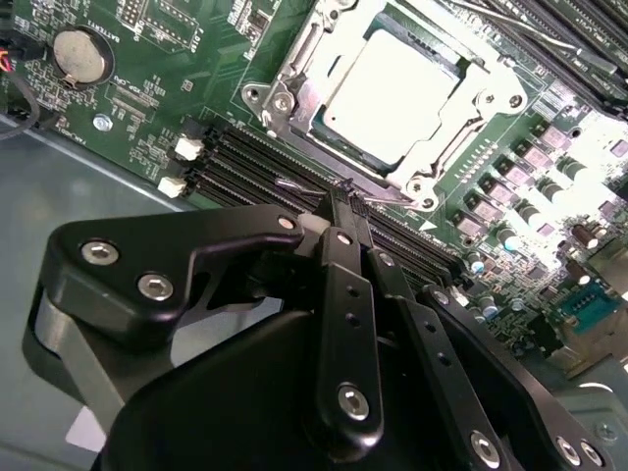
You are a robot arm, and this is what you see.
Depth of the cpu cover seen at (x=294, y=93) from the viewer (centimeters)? Approximately 15.8cm.
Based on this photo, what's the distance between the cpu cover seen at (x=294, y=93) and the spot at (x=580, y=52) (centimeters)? Estimated: 11.1cm.
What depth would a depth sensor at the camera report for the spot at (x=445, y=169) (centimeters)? I'd say 17.1cm.
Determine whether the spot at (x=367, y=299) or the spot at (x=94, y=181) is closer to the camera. The spot at (x=367, y=299) is closer.
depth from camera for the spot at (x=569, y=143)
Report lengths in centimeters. Looks like 16.7cm.
